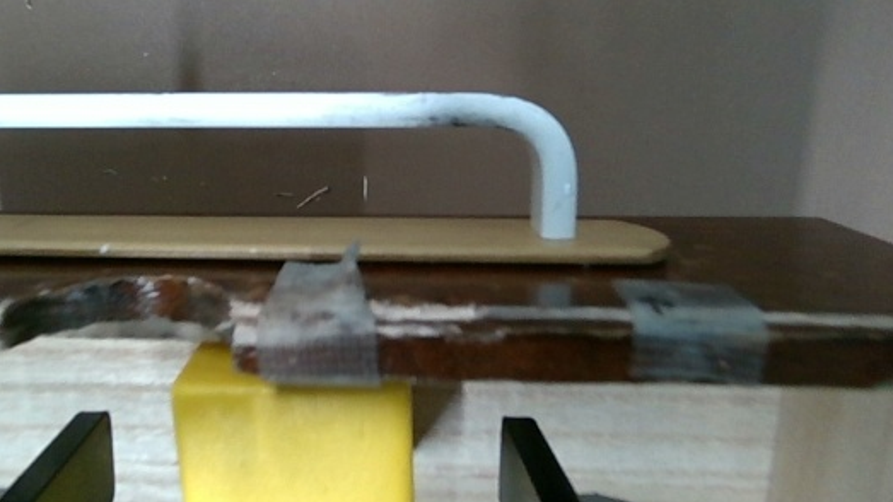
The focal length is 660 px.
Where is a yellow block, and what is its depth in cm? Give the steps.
Location: (296, 475)
Edges: (180, 469), (410, 469)
Apparent size = 410 − 180 = 230 px
Actual size ≈ 4.9 cm
Distance from the camera = focal length × actual size / apparent size = 660 × 4.9 / 230 = 14.1 cm
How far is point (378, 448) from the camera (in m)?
0.134
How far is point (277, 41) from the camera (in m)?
0.281
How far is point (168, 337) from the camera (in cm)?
12.5
